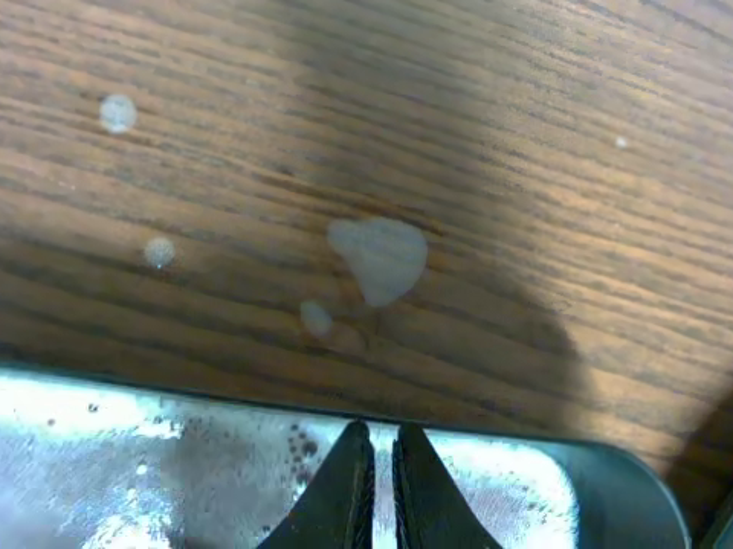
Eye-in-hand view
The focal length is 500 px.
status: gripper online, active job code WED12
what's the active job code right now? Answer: it's WED12
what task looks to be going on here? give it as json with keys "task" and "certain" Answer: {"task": "unclear, the gripper is over a shiny grey tray-like object beside a spotted wooden surface, with nothing visibly held", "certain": false}
Give the 3D distance separating pixel <671, 232> and the wet grey tray at <29, 456>. Answer: Approximately 7.4 inches.
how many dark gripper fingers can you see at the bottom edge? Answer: there are two dark gripper fingers.
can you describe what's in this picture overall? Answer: it's a close view of a brown wood-grain surface with several pale whitish spots on it, the biggest one near the middle. along the bottom there's a shiny grey metallic tray or panel with dark specks, and two dark pointed gripper fingers reach in over it. a soft shadow falls across the wood.
What distance separates pixel <652, 406> from the camera? Answer: Approximately 5.9 inches.
Distance from camera: which is greater, pixel <240, 160> or pixel <671, 232>? Answer: Pixel <671, 232>.
Which is at a greater distance from the camera, the wet grey tray at <29, 456> or pixel <658, 227>? Answer: Pixel <658, 227>.
